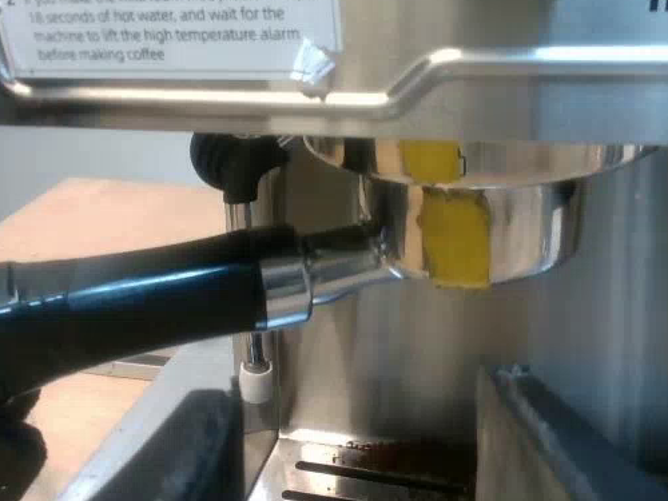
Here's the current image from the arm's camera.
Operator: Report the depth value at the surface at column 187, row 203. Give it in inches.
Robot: Looks like 28.5 inches.
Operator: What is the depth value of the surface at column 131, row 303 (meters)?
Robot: About 0.190 meters.
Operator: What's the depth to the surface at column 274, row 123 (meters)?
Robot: Somewhere near 0.159 meters.
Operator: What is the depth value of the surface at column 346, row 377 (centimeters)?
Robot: Its depth is about 31.6 centimeters.
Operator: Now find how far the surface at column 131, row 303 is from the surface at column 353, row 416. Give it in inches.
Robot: About 6.1 inches, straight-line.
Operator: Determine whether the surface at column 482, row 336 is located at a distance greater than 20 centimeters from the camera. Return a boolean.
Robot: true
